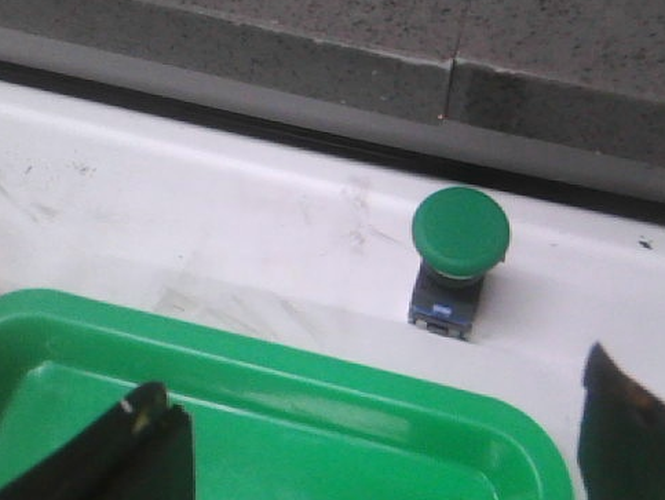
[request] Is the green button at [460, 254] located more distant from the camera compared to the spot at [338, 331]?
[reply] nope
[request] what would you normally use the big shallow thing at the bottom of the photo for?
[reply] holding or carrying things
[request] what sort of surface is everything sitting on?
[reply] it's a white surface with some dark scuffs and smudges on it.
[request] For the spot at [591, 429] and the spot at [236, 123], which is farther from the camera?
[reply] the spot at [236, 123]
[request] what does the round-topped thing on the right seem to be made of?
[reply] it looks like it's mostly plastic.
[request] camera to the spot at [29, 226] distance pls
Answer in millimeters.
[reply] 350 mm
